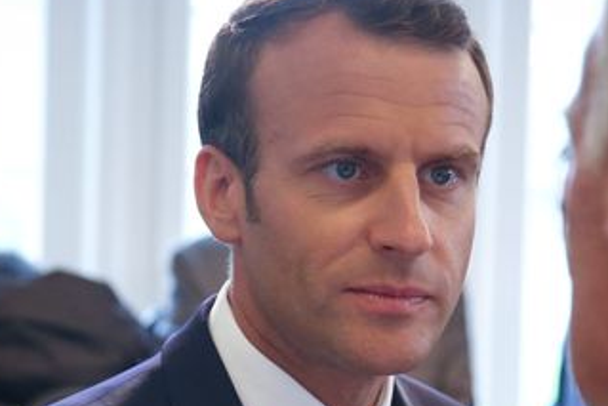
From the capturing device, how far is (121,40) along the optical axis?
4047 mm

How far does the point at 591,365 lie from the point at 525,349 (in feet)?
10.4

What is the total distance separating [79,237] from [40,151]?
0.27 meters

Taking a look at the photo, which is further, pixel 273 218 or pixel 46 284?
pixel 46 284

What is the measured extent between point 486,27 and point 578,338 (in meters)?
3.17

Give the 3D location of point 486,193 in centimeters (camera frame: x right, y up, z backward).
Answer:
(53, 3, -406)

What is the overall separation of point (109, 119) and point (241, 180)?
2.44m

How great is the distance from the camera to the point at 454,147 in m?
1.59

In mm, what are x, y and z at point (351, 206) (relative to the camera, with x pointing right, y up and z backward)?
(54, -4, -1575)

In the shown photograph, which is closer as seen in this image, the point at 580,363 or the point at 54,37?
the point at 580,363

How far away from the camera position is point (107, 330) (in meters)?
2.25

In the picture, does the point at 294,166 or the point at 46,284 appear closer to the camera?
the point at 294,166

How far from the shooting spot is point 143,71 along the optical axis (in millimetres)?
4057

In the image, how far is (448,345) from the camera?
3.05 m

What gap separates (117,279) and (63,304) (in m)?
1.79

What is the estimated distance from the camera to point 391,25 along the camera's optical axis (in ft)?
5.31

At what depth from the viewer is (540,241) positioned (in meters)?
4.12

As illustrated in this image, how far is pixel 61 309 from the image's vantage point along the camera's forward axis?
2.24m

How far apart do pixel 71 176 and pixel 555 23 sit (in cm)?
148

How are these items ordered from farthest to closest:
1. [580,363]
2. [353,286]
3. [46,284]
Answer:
[46,284], [353,286], [580,363]

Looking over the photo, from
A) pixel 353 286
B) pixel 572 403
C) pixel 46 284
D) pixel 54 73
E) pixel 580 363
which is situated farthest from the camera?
pixel 54 73

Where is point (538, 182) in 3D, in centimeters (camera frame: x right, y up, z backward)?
(69, 6, -412)

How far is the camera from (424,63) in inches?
63.5
